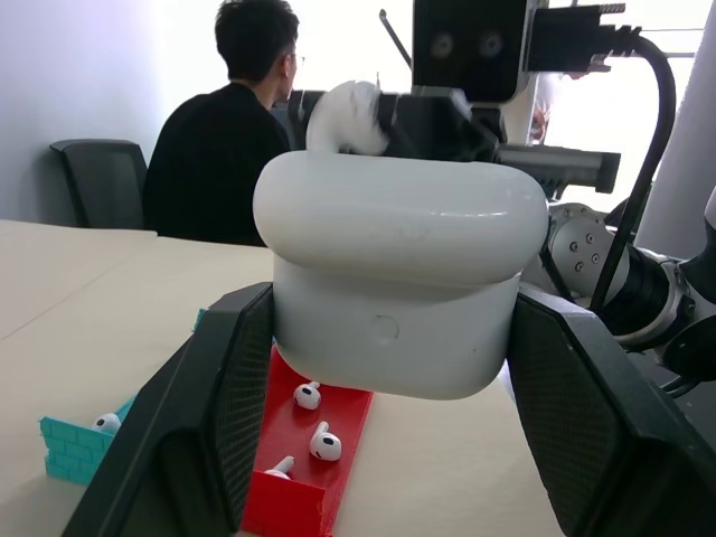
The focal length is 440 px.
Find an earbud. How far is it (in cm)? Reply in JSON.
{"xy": [324, 448], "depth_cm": 27.5}
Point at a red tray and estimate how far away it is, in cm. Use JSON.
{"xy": [297, 508], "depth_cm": 20.6}
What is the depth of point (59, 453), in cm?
23.9
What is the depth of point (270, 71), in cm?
95.5
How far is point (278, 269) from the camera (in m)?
0.092
